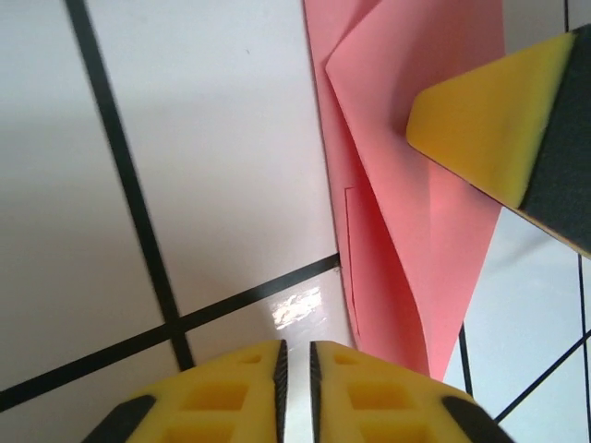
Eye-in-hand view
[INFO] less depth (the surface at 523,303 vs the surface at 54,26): the surface at 54,26
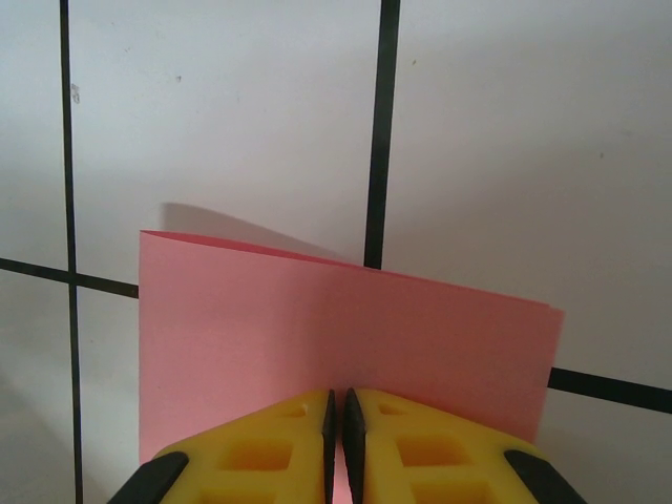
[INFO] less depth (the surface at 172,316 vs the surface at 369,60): the surface at 369,60
